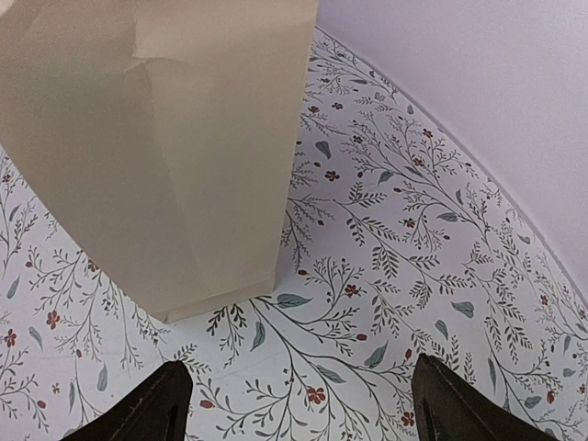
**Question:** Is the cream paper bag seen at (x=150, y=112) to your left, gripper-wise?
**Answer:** Yes.

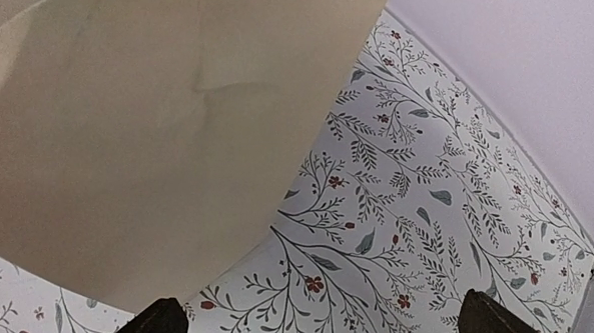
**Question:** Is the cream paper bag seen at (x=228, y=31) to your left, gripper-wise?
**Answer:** Yes.

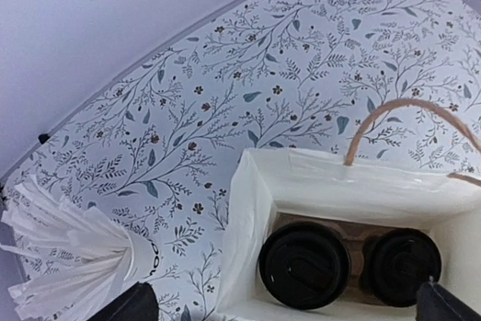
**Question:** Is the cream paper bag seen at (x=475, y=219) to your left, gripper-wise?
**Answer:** No.

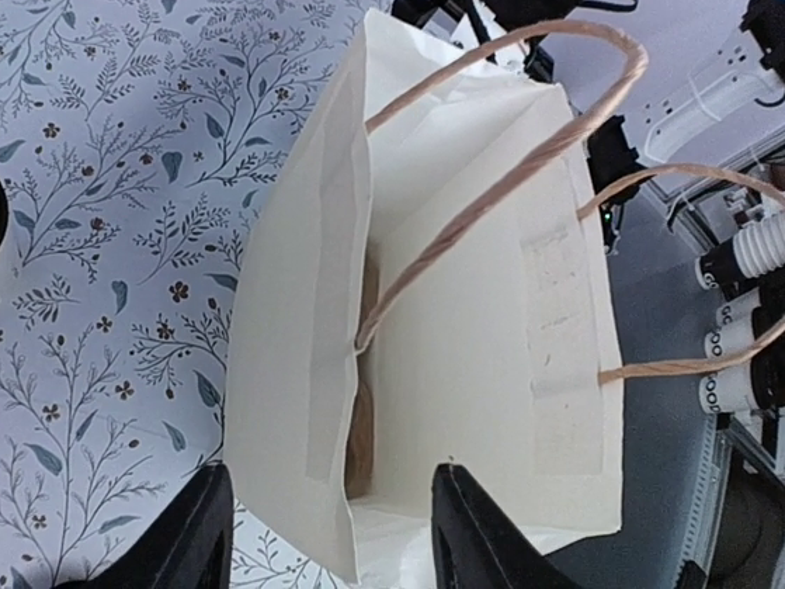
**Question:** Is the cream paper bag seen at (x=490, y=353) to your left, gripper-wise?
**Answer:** No.

